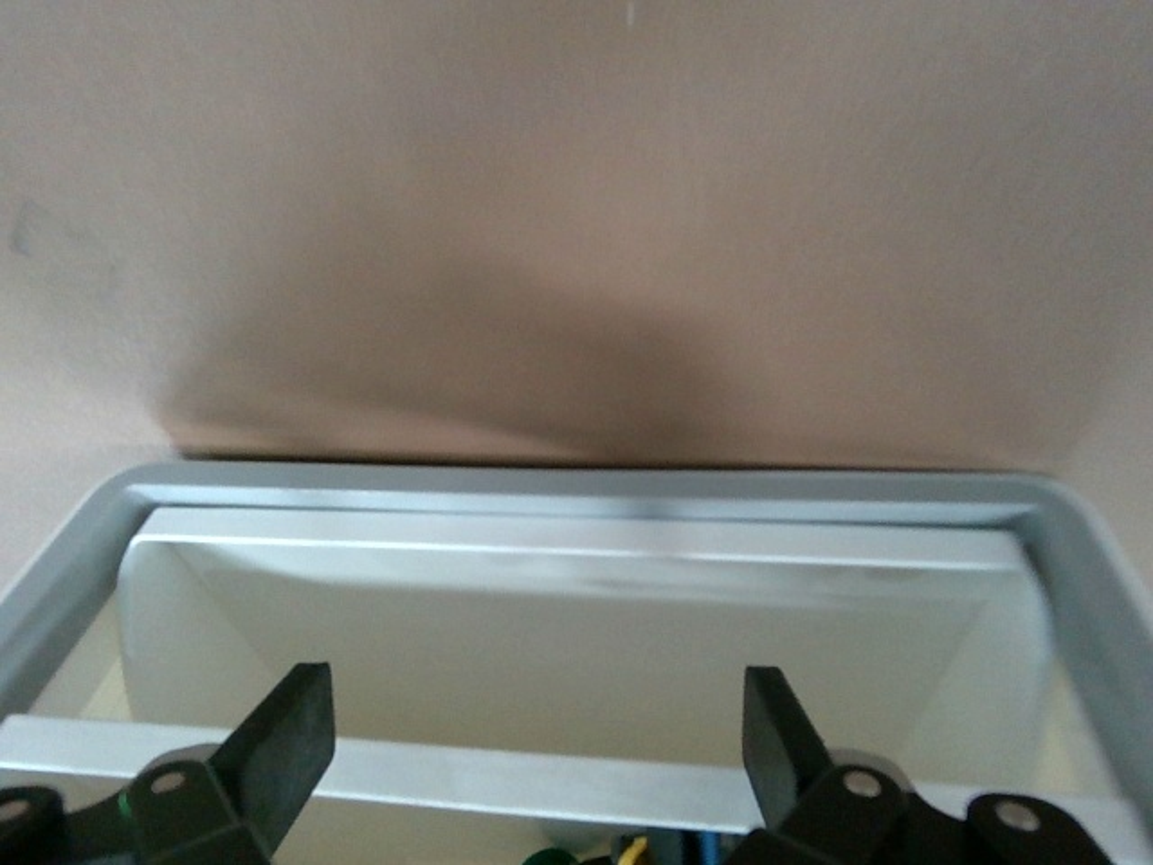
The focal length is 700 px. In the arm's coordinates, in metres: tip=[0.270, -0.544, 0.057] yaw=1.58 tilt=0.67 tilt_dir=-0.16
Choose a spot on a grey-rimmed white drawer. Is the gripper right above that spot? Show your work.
Grey-rimmed white drawer: at (541, 491)
Where the gripper would land: (563, 561)
Gap right in the picture: about -0.008 m
Gap up in the picture: about 0.013 m
Picture right, in the arm's axes = (cos(yaw), sin(yaw)) = (cos(1.58), sin(1.58)) = (-0.009, 1.000)
Picture up, in the arm's axes = (-sin(yaw), cos(yaw)) = (-1.000, -0.009)
Move = gap right * picture right + gap up * picture up = -0.008 * (-0.009, 1.000) + 0.013 * (-1.000, -0.009) = (-0.013, -0.008) m
New position = tip + move = (0.270, -0.544) + (-0.013, -0.008) = (0.257, -0.552) m
Distance to move = sqrt((-0.013)^2 + (-0.008)^2) = 0.015 m
Lined up (within 0.02 m)? 0.015 < 0.02, so yes
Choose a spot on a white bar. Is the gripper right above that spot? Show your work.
White bar: at (541, 777)
Where the gripper would land: (563, 561)
Gap right in the picture: about 0.004 m
Gap up in the picture: about 0.009 m, ignoring height (the point only appears below the landing spot because of the viewpoint)
Picture right, in the arm's axes = (cos(yaw), sin(yaw)) = (cos(1.58), sin(1.58)) = (-0.009, 1.000)
Picture up, in the arm's axes = (-sin(yaw), cos(yaw)) = (-1.000, -0.009)
Move = gap right * picture right + gap up * picture up = 0.004 * (-0.009, 1.000) + 0.009 * (-1.000, -0.009) = (-0.009, 0.004) m
New position = tip + move = (0.270, -0.544) + (-0.009, 0.004) = (0.261, -0.540) m
Distance to move = sqrt((-0.009)^2 + 0.004^2) = 0.010 m
Lined up (within 0.02 m)? 0.010 < 0.02, so yes
